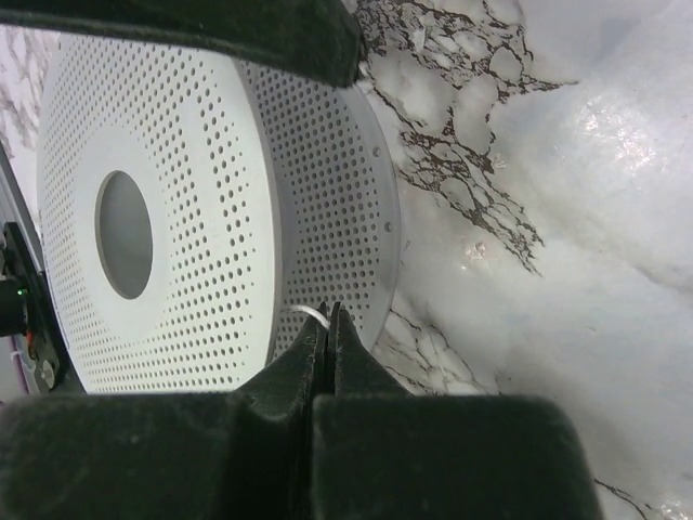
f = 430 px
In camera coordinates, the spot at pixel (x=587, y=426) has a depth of 13.5 cm.
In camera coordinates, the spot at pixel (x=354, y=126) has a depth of 17.4 cm.
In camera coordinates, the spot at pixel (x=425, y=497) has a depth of 2.9 cm.
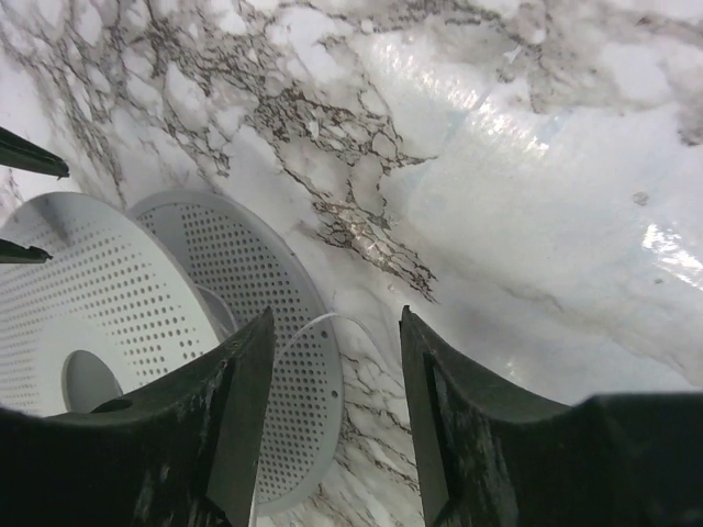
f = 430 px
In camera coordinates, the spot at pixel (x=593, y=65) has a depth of 14.0 cm.
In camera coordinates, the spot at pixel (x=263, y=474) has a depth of 25.0 cm.
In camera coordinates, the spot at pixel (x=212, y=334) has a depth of 15.1 cm.
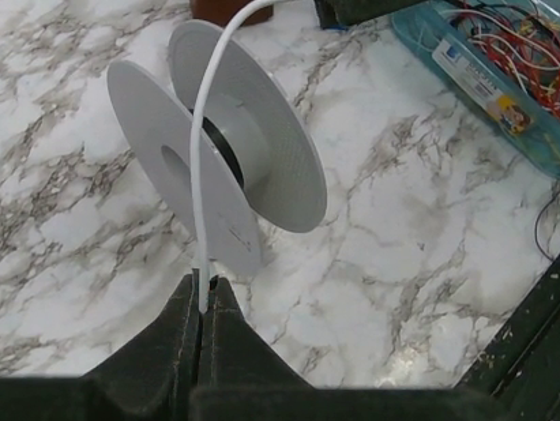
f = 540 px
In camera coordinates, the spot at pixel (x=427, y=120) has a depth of 61.4 cm.
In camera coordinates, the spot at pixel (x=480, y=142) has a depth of 61.6 cm.
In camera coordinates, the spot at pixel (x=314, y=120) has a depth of 58.7 cm.
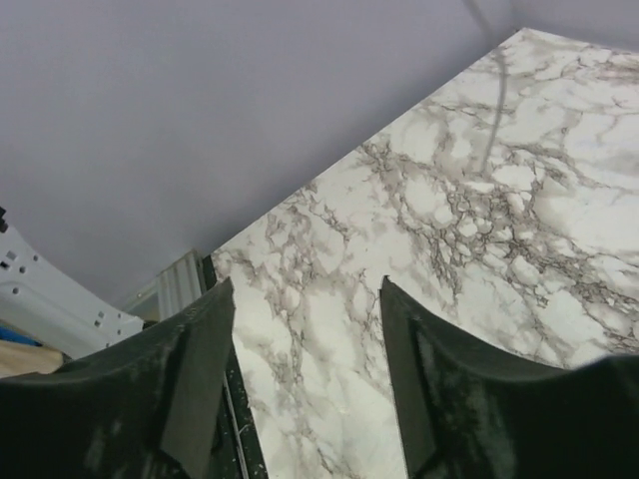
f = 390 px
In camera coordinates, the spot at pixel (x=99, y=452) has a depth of 6.3 cm.
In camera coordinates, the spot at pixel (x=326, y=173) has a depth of 71.4 cm.
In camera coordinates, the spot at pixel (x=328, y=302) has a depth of 53.9 cm.
